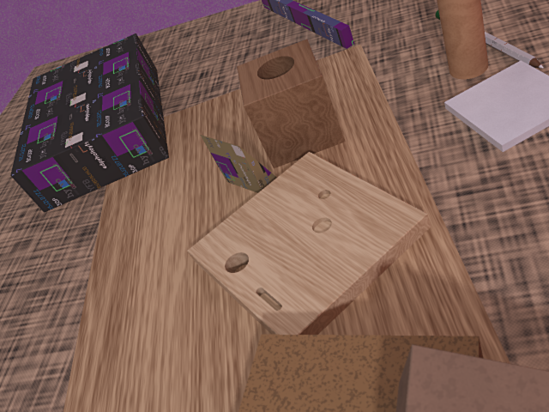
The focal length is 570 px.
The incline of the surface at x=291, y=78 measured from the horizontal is 0 degrees.
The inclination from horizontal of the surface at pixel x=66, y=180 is 90 degrees.
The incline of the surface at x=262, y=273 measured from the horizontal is 0 degrees.
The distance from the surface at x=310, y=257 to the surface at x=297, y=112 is 12.1 cm.
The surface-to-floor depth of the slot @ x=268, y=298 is 0.6 cm.
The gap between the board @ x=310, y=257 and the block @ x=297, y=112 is 1.2 cm.
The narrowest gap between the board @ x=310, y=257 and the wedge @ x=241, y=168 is 0.7 cm.
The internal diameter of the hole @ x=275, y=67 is 3.0 cm.
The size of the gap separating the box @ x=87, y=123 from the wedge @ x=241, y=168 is 8.1 cm.
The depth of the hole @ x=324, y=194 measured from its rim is 0.4 cm.
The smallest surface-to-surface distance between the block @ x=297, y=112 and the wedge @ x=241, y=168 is 0.8 cm.
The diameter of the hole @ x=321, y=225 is 1.3 cm.
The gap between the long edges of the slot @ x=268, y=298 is 0.5 cm.
